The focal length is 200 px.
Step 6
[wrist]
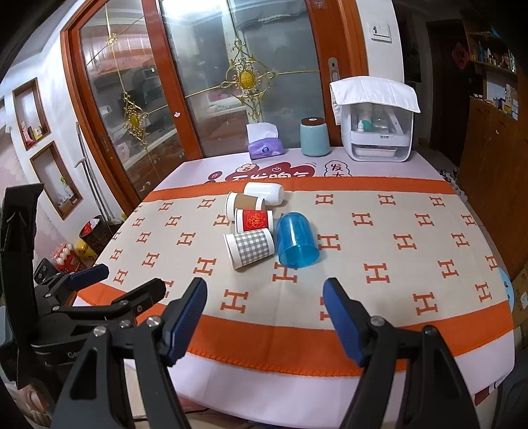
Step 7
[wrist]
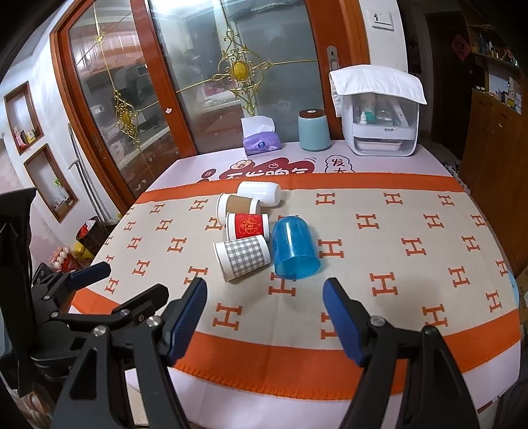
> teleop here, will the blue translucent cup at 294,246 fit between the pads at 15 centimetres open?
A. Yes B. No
A
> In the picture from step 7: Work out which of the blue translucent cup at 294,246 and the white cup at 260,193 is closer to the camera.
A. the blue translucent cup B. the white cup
A
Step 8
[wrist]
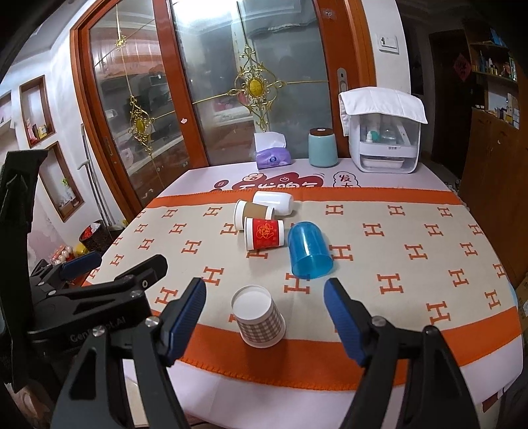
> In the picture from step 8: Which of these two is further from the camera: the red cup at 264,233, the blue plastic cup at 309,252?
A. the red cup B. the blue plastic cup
A
